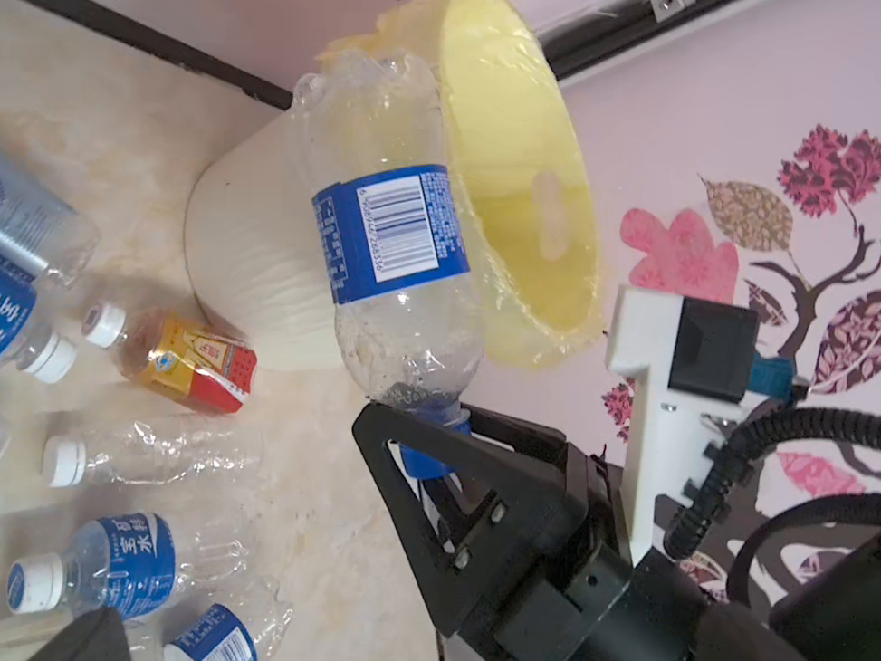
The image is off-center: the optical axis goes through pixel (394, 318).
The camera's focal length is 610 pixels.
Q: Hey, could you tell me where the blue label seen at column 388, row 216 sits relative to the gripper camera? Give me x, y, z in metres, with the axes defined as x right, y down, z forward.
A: (-0.007, -0.028, 0.225)
